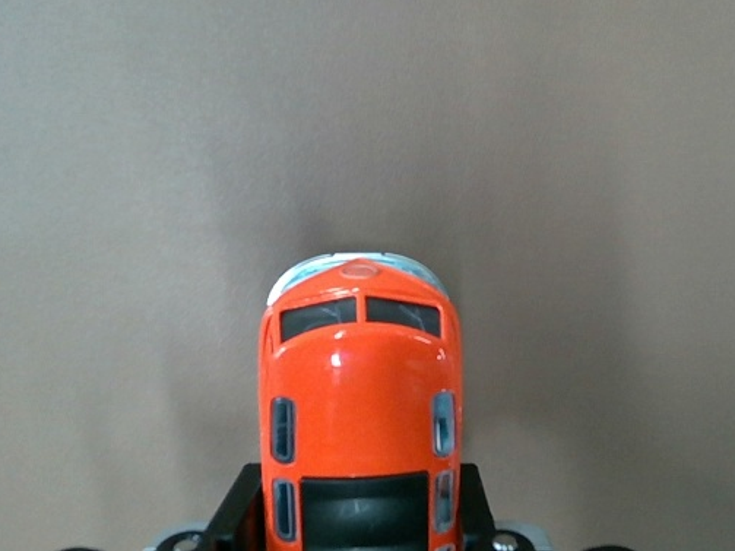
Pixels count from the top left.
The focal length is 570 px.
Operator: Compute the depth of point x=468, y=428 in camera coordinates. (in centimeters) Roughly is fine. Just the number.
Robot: 18
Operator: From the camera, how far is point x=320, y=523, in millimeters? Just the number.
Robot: 121
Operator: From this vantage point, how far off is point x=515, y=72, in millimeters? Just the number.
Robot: 173
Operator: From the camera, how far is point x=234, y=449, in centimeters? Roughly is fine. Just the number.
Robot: 18
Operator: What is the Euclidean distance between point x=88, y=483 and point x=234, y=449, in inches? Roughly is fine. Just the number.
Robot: 2
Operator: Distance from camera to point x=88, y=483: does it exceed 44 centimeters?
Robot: no
